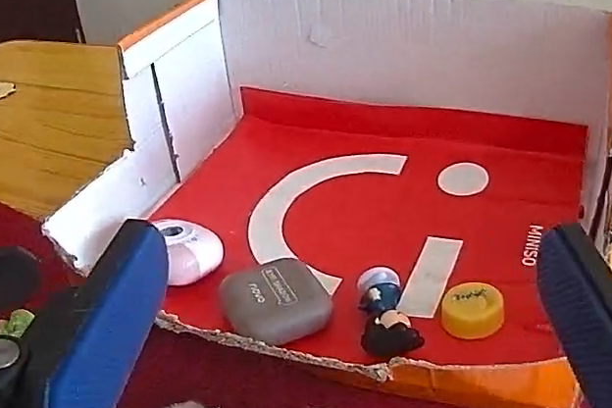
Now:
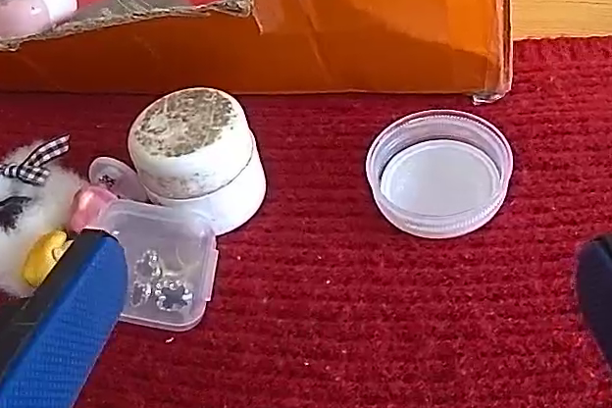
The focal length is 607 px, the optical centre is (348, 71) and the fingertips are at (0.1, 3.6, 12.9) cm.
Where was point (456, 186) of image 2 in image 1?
out of view
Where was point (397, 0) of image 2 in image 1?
[499, 379]
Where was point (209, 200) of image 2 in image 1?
out of view
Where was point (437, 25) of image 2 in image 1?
[527, 394]
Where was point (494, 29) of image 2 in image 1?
[570, 396]
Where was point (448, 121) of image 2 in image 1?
out of view
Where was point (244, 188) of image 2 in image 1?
out of view
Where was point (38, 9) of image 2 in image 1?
[191, 262]
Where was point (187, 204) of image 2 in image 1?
out of view
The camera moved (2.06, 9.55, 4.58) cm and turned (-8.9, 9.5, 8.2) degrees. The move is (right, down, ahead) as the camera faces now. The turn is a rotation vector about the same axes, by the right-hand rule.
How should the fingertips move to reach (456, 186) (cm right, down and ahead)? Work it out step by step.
Same point in image 1: out of view, so can't triangulate
Depth by eye: about 16.8 cm
Right of the camera: about 3.1 cm
Down from the camera: about 3.3 cm
Offset = (right, down, depth) - fingertips = (3.1, 3.3, 16.8) - (0.1, 3.6, 12.9) = (3.0, -0.3, 3.9) cm
Would the fingertips close on that exact spot? no
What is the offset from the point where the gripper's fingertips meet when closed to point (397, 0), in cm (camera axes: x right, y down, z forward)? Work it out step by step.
Same point in image 1: (499, 379)
Lens distortion: too large to triangulate
Depth by eye: about 17.4 cm
Right of the camera = (x - centre x) * depth / focal length = (397 - 348) * 17.4 / 607 = 1.4 cm
Down from the camera = (y - centre y) * depth / focal length = (0 - 71) * 17.4 / 607 = -2.0 cm
Offset = (right, down, depth) - fingertips = (1.4, -2.0, 17.4) - (0.1, 3.6, 12.9) = (1.3, -5.6, 4.5) cm
Would the fingertips close on that exact spot? no
